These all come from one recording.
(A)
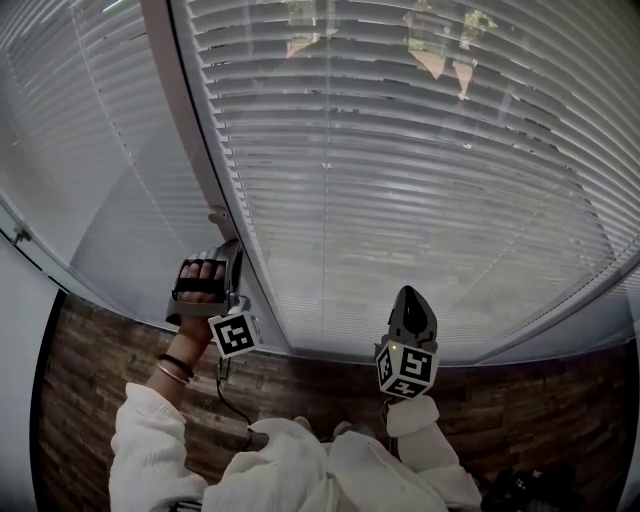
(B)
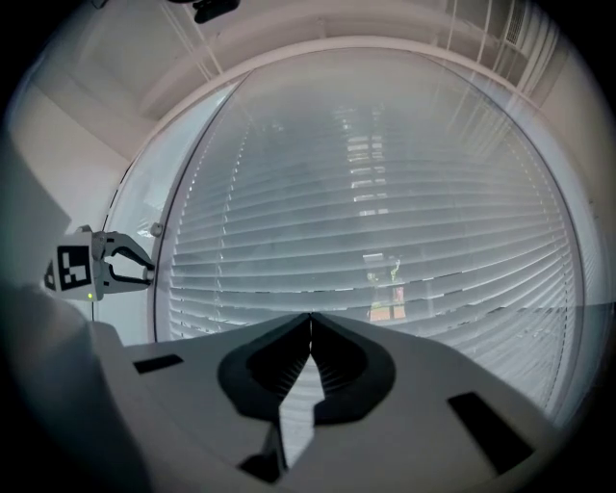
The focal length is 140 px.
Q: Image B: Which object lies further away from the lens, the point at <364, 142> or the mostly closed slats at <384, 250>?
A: point at <364, 142>
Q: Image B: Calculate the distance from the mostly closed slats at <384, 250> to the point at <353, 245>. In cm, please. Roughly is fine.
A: 4
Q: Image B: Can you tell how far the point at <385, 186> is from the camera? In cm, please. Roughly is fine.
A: 19
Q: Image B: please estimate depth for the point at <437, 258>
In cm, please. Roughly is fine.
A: 16
